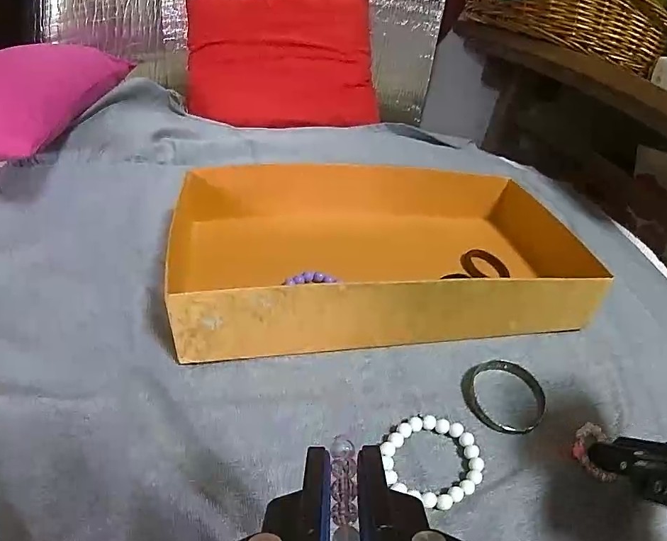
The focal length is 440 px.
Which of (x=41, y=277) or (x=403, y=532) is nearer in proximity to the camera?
(x=403, y=532)

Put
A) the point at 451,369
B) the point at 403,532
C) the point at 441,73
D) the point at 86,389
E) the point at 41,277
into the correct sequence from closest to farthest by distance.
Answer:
the point at 403,532
the point at 86,389
the point at 451,369
the point at 41,277
the point at 441,73

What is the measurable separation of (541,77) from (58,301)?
1.254 metres

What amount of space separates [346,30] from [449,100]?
395 mm

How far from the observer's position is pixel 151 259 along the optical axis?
38.7 cm

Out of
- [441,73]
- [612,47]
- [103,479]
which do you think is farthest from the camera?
[441,73]

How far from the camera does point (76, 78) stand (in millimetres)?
514

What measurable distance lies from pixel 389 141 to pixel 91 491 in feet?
2.295

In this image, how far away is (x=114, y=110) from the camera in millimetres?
587

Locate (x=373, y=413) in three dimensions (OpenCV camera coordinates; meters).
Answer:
(0.025, 0.091, 0.265)

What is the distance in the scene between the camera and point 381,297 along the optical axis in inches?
11.24

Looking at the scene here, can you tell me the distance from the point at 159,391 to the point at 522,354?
278mm

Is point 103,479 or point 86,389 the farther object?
point 86,389

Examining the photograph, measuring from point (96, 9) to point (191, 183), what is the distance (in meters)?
0.775

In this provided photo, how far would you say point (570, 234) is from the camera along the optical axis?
39.0 cm

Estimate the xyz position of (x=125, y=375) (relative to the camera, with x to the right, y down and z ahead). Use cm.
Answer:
(-14.6, 6.9, 27.3)

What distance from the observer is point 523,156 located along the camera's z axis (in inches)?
46.74

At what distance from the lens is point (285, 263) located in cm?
39.2

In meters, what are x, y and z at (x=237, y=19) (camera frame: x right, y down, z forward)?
(-0.207, -0.564, 0.832)

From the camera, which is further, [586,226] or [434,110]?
[434,110]

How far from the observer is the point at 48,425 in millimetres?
228

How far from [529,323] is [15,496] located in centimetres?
39.8

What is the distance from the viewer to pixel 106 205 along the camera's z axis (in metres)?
0.467
